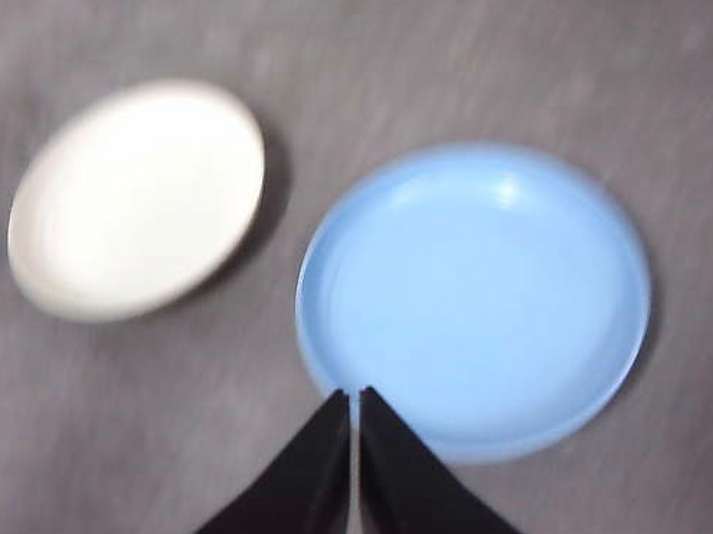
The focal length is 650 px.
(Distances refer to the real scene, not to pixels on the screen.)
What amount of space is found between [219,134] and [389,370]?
233mm

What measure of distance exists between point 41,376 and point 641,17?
491 millimetres

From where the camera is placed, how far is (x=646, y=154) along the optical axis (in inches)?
16.40

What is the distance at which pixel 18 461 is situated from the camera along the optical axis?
0.418 meters

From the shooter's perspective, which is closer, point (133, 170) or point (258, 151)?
point (258, 151)

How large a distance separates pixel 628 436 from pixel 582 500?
0.135 feet

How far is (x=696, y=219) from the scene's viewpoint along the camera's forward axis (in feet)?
1.275

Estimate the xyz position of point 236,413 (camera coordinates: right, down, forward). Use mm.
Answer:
(-73, 90, 398)

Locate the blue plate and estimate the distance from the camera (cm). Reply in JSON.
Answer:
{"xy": [473, 297], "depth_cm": 39.5}

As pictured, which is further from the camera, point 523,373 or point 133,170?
point 133,170

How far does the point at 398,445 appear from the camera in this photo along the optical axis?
9.8 centimetres

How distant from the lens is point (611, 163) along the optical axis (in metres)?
0.420

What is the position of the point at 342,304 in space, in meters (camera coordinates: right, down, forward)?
(-0.009, 0.024, 0.410)

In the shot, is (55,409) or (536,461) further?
(55,409)

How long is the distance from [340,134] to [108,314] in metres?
0.207

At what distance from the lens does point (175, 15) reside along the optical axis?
0.596 metres

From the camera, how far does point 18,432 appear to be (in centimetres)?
42.8

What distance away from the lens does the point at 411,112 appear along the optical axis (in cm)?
47.6
